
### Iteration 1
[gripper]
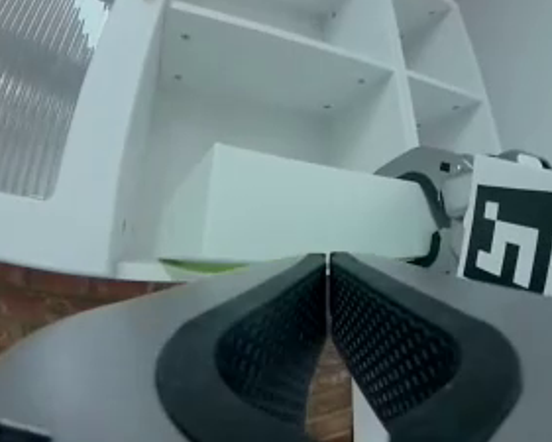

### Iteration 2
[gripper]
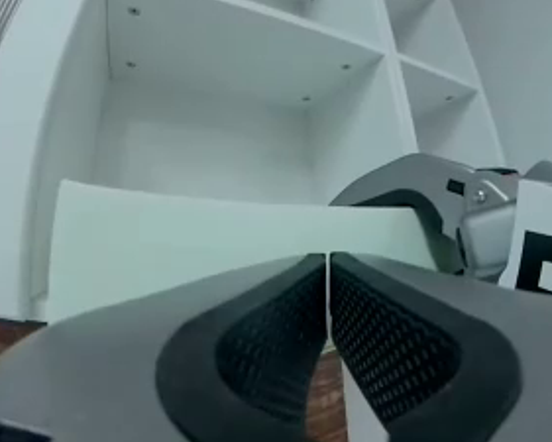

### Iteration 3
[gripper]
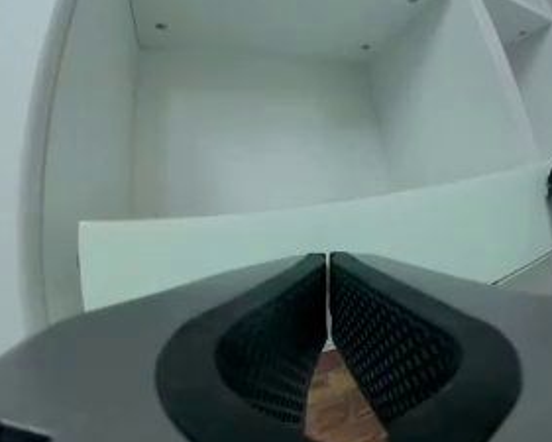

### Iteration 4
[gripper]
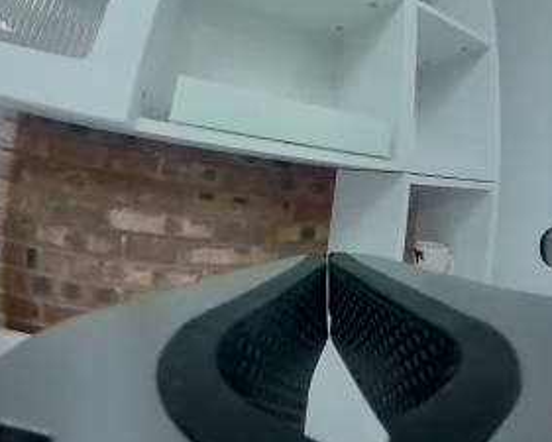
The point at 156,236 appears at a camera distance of 656 mm.
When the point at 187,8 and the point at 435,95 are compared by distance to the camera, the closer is the point at 187,8.
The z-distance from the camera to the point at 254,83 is 580 mm.
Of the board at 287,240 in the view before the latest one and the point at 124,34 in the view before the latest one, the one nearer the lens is the board at 287,240 in the view before the latest one.
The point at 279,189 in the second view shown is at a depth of 555 mm.
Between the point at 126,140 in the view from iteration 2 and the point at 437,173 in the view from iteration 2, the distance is 457 mm.
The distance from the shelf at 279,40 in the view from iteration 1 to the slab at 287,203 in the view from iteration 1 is 320 mm.
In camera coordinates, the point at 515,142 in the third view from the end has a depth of 704 mm.
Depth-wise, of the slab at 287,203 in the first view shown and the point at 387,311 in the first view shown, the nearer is the point at 387,311 in the first view shown.
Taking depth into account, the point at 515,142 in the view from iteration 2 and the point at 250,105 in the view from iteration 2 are 792 mm apart.
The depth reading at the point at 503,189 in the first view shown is 119 mm.
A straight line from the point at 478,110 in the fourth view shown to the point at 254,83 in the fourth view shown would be 524 mm long.
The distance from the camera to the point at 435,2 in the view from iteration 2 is 537 mm.
